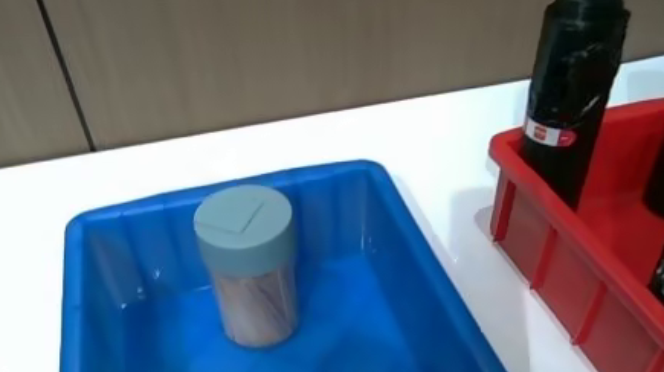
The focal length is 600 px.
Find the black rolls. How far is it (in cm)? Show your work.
Position in the image: (576, 61)
Edge pixels: (530, 85), (606, 101)
Size in the image = sqrt((606 - 530)**2 + (101 - 85)**2) = 78 px
True size ~ 4.1 cm
Depth = focal length * true size / size in the image = 600 * 4.1 / 78 = 31.5 cm
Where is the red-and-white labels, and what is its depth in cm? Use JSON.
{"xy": [545, 130], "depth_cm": 33.2}
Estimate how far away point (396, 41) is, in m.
0.520
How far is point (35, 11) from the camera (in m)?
0.421
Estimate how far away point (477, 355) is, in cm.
25.2
